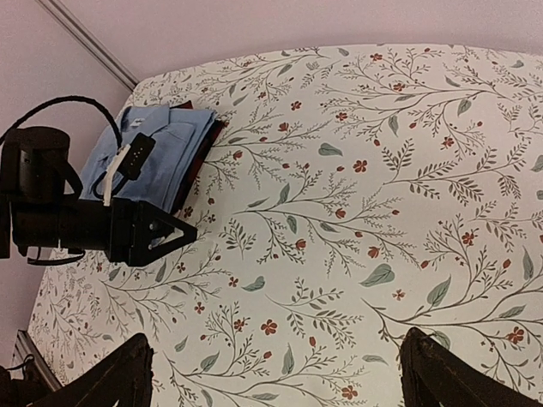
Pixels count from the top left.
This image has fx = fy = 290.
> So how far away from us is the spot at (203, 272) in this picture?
Approx. 34.4 cm
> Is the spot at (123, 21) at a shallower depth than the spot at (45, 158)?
No
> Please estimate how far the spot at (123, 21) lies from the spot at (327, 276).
Approx. 65.0 cm
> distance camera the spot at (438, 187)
Approx. 26.9 cm
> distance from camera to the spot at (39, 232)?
Approx. 23.2 cm
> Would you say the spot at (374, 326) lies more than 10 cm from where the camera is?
Yes
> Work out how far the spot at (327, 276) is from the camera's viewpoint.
Approx. 28.1 cm
